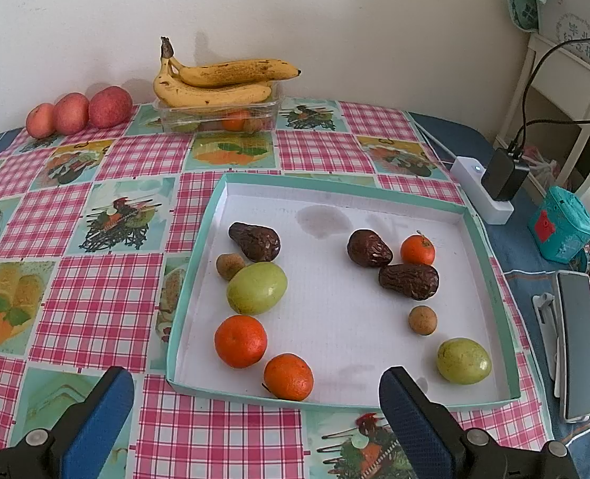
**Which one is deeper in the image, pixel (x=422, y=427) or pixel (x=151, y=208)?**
Pixel (x=151, y=208) sits farther back.

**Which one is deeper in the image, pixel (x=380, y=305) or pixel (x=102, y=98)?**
Pixel (x=102, y=98) sits farther back.

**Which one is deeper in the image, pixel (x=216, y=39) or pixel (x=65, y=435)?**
Pixel (x=216, y=39) sits farther back.

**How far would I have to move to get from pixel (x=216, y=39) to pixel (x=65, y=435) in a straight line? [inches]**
Best guess: 23.0 inches.

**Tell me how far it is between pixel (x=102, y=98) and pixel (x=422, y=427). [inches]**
It's about 22.8 inches.

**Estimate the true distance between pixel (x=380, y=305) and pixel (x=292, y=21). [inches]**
Close to 18.7 inches.

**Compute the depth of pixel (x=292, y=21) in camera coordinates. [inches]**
18.3 inches or so.

